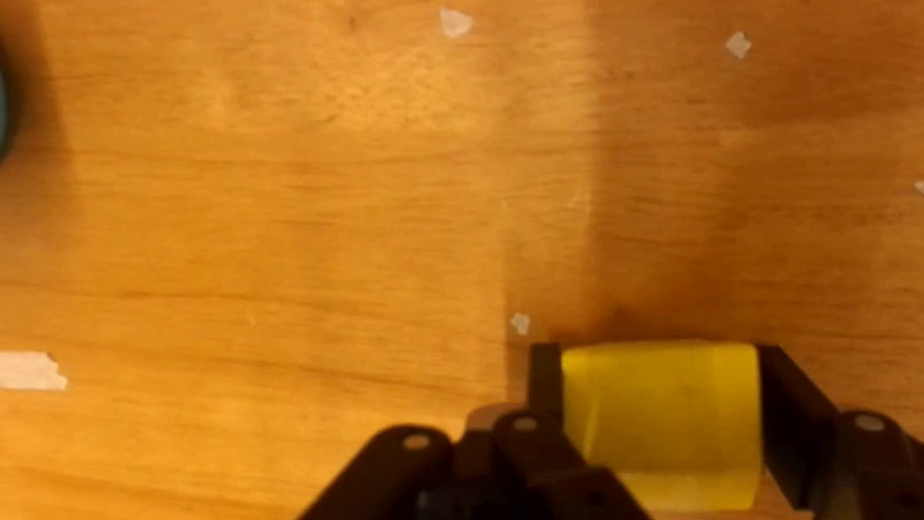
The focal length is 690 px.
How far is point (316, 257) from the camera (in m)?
0.19
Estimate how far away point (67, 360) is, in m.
0.22
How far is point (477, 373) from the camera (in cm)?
18.8
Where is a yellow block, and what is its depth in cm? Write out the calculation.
Pixel: (661, 396)
Edges: (660, 343), (664, 509)
Size in pixels = sqrt((664 - 660)^2 + (509 - 343)^2) = 166 px
True size: about 3.6 cm
Distance = focal length * true size / size in pixels = 690 * 3.6 / 166 = 15.0 cm
